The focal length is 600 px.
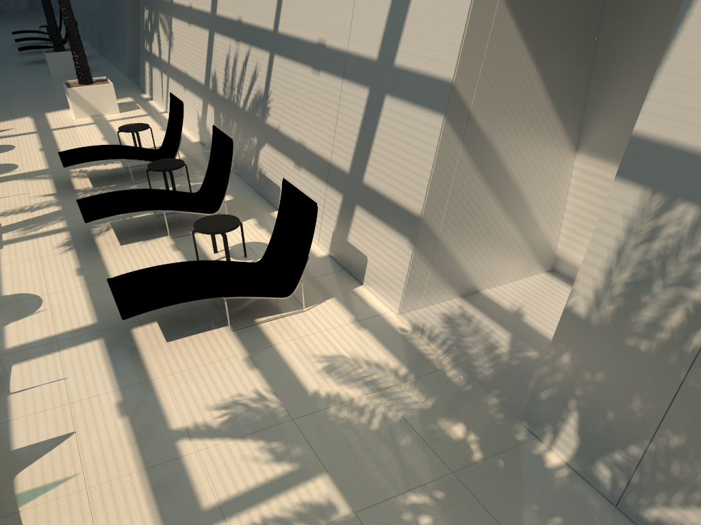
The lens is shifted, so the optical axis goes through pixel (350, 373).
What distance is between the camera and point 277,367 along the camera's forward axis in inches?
220

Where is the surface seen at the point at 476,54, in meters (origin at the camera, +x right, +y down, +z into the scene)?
(1.09, -2.75, 5.14)

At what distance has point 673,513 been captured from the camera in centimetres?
376

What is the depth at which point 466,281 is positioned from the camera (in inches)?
256

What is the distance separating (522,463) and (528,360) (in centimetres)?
138

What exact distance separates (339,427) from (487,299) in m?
2.60

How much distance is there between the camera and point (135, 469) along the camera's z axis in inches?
179

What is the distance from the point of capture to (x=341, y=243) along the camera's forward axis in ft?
23.7

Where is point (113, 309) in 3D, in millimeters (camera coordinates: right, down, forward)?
(-2596, -704, 6551)

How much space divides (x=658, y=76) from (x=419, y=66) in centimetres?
255

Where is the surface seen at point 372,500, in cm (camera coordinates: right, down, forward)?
(16, 90, 425)

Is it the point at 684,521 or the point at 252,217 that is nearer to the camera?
the point at 684,521

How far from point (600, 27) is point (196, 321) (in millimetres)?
4845

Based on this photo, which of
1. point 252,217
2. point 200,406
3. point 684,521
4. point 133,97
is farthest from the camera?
point 133,97

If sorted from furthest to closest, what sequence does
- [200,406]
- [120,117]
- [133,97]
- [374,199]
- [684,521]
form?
[133,97] > [120,117] > [374,199] > [200,406] > [684,521]

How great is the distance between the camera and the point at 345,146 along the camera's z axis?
6896mm

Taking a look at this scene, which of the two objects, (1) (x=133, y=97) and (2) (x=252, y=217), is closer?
(2) (x=252, y=217)

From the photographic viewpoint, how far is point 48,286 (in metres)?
7.04

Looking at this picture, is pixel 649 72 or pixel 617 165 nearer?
pixel 649 72

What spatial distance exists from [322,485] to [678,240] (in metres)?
2.82

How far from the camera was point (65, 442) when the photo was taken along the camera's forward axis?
15.8ft

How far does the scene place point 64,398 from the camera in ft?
17.3

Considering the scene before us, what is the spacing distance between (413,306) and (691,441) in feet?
10.7
